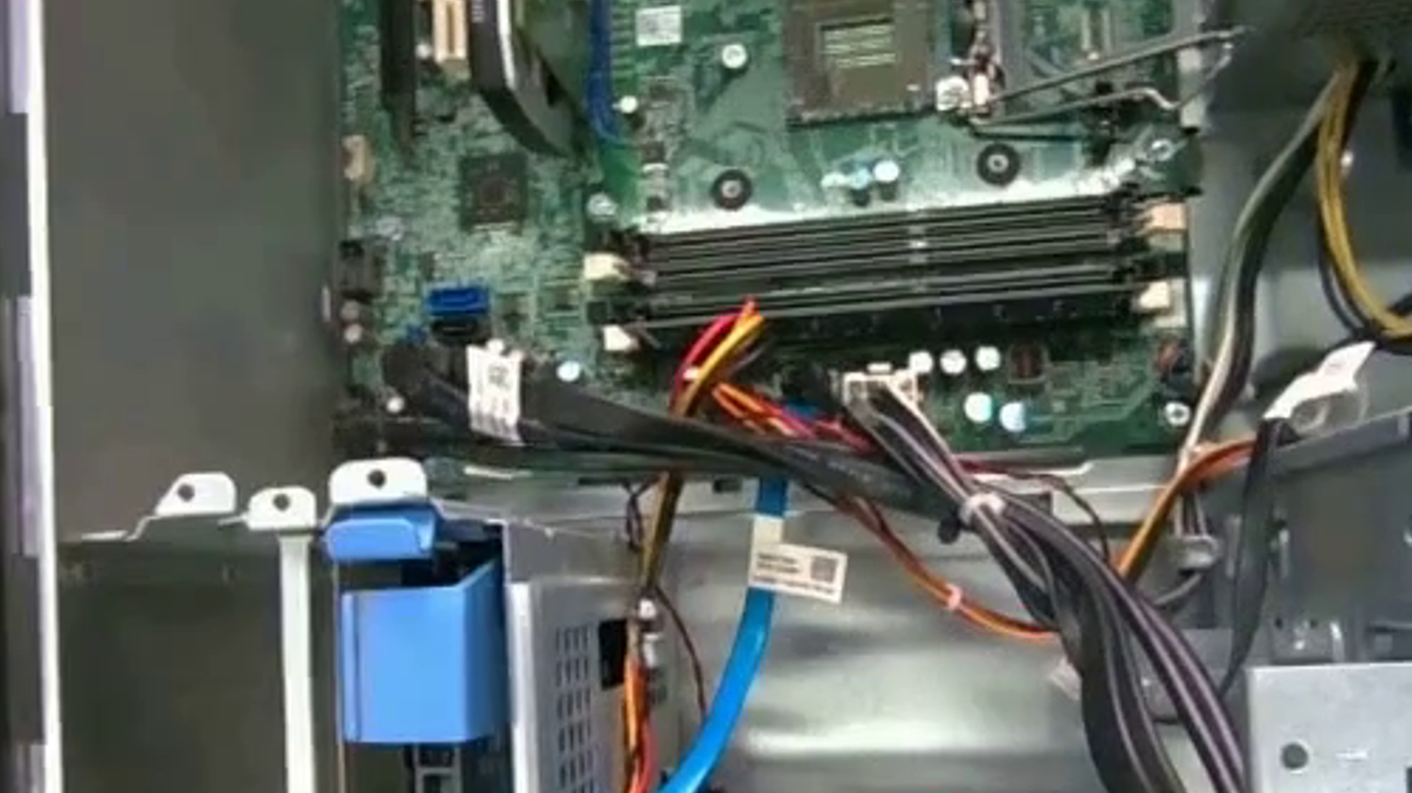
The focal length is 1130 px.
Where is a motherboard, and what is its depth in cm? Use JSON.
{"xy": [874, 103], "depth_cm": 31.6}
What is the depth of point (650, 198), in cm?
32.8
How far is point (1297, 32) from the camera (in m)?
0.268
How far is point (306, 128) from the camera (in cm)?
32.2
